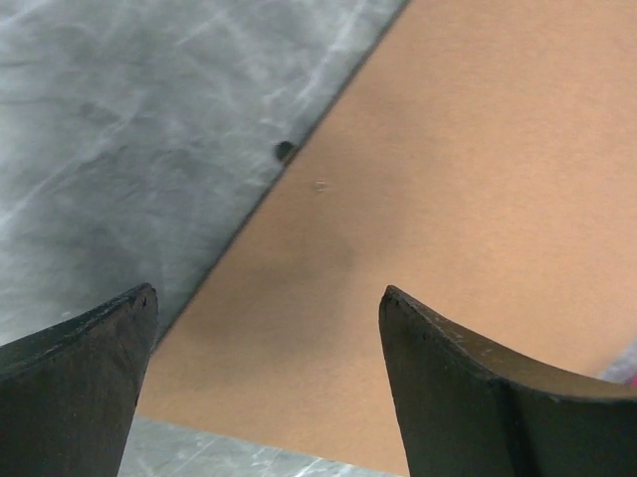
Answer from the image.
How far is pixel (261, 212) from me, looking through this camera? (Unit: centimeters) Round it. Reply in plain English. Maybe 15 cm.
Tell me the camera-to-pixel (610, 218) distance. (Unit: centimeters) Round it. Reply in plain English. Pixel (610, 218) sits about 25 cm away.
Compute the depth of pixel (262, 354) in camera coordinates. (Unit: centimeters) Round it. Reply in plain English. It's about 18 cm away.
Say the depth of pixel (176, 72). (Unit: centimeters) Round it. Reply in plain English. Roughly 12 cm.
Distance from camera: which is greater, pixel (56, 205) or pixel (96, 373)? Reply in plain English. Pixel (56, 205) is the more distant one.
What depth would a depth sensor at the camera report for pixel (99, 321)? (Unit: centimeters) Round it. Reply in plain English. 10 cm from the camera.
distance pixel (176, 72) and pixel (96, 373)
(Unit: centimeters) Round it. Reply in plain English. approx 8 cm
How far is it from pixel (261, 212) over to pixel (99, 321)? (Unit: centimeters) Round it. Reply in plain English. ~7 cm
